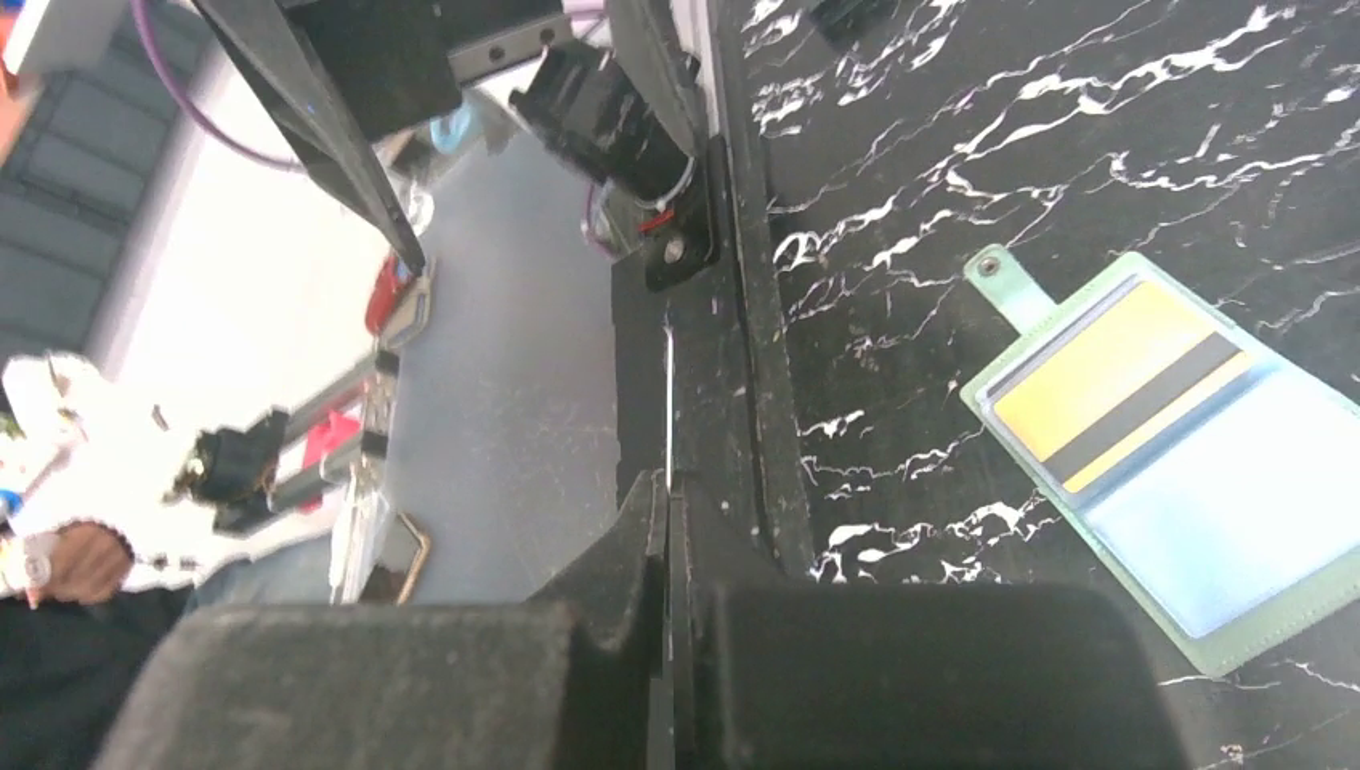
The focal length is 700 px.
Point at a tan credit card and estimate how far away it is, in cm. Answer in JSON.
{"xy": [1145, 360], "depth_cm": 29.5}
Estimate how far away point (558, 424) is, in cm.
59.1
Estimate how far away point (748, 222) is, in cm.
51.4
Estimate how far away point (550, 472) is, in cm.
57.9
